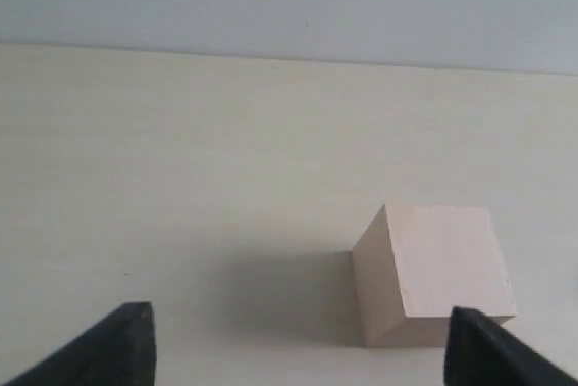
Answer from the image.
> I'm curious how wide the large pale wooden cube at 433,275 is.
About 10.8 cm across.
